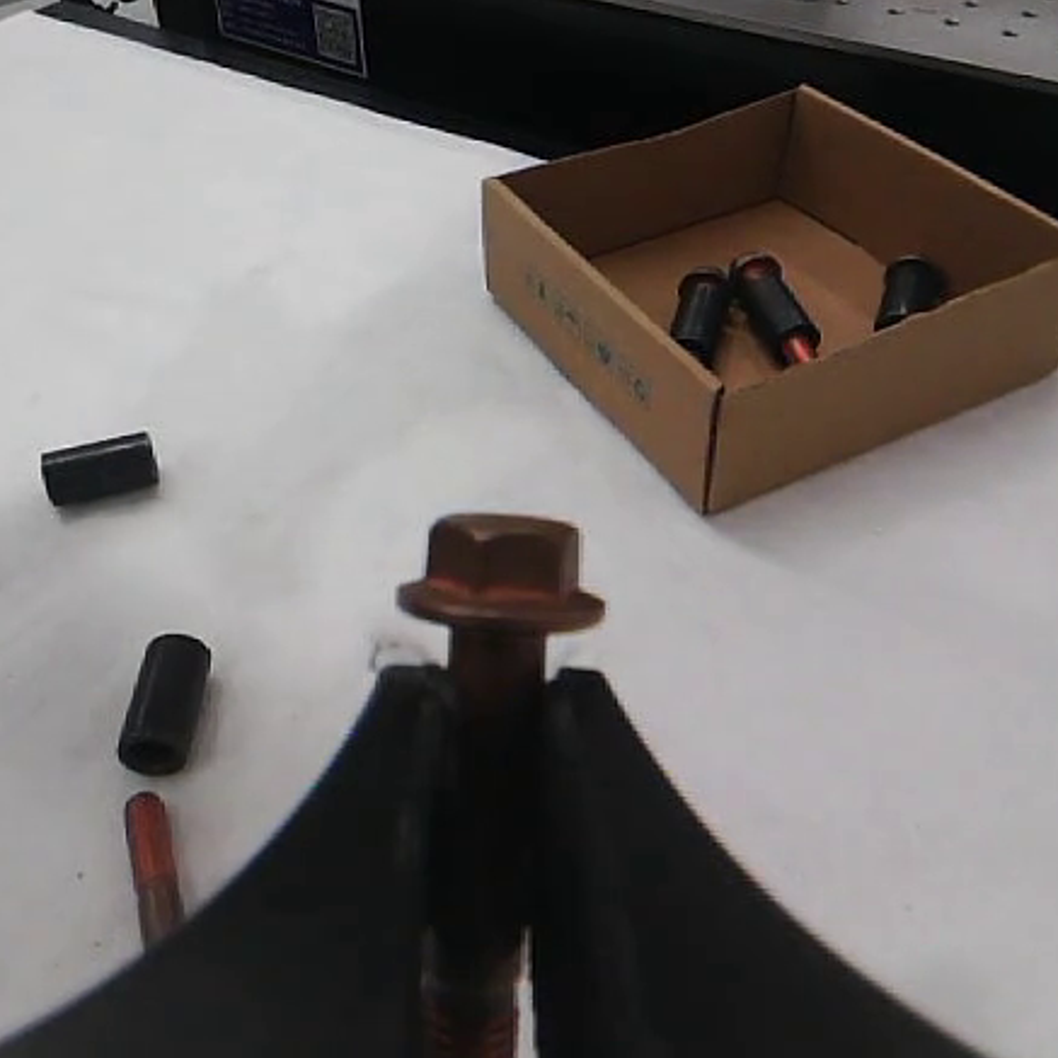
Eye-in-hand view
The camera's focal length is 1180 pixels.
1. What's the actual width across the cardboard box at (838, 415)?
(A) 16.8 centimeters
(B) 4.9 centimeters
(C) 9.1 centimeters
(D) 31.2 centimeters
(A) 16.8 centimeters
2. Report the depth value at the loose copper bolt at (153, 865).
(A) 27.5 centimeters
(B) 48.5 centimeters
(A) 27.5 centimeters
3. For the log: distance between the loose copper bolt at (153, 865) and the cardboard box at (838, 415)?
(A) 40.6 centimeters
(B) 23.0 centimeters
(B) 23.0 centimeters
